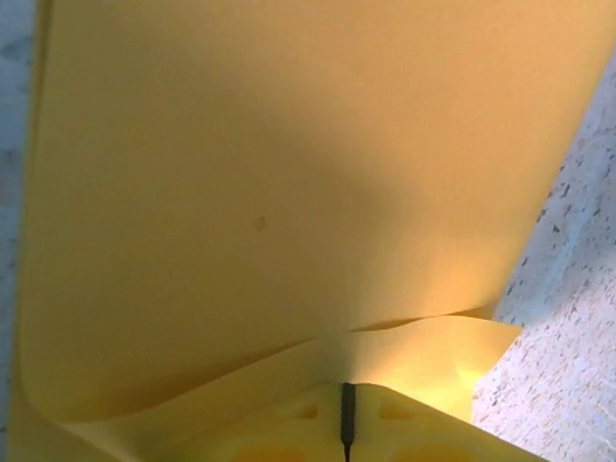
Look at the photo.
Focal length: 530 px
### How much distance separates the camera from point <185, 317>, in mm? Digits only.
66

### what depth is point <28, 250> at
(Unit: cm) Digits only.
5.1

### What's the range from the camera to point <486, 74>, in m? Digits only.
0.081

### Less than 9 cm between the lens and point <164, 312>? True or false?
true

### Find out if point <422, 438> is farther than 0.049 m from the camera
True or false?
true

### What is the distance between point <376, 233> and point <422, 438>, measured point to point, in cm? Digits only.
3.0

